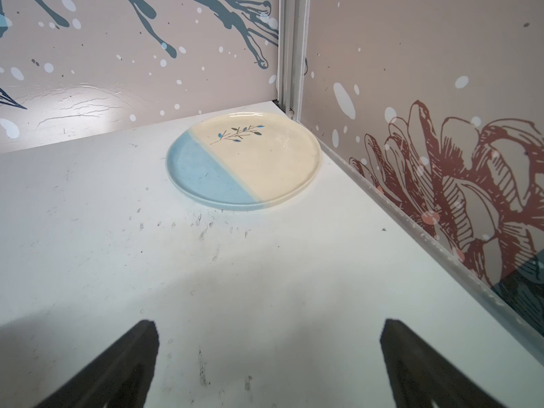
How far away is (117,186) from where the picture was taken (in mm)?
278

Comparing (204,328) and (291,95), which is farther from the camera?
(291,95)

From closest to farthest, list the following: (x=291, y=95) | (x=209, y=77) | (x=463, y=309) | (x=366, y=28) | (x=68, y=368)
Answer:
(x=68, y=368)
(x=463, y=309)
(x=366, y=28)
(x=209, y=77)
(x=291, y=95)

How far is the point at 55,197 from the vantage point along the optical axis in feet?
0.856

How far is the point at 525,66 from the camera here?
186 mm

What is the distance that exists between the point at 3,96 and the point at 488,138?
0.623 meters

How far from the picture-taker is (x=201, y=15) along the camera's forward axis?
37.9 centimetres

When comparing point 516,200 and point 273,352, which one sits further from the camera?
point 516,200

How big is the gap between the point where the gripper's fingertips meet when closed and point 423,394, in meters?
0.054

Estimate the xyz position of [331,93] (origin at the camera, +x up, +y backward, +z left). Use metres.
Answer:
(0.177, -0.394, -0.102)

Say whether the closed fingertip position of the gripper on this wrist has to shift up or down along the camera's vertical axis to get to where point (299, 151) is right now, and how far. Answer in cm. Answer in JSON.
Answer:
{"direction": "up", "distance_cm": 12.0}

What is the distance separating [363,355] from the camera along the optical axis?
170mm

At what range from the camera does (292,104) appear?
48.0cm

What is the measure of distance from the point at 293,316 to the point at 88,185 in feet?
0.917

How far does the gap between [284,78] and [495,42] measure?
13.15 inches

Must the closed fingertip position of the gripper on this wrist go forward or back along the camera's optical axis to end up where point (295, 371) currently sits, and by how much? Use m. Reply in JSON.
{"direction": "forward", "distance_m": 0.066}

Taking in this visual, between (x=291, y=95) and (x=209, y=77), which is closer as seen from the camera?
(x=209, y=77)

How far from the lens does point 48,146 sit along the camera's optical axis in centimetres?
32.7

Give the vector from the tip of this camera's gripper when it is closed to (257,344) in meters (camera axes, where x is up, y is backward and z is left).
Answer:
(-0.048, -0.076, 0.010)

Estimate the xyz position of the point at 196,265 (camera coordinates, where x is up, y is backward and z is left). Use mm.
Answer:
(-54, -212, 70)

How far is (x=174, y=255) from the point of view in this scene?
21.8 centimetres

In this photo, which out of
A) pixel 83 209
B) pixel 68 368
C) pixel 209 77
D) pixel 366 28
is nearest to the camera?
pixel 68 368

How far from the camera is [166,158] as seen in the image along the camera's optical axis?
30.3cm

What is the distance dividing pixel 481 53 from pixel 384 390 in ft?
0.896

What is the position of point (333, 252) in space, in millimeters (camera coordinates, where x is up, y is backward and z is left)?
(-45, -229, -62)

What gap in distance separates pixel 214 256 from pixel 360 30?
1.083ft

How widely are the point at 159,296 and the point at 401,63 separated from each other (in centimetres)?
35.1
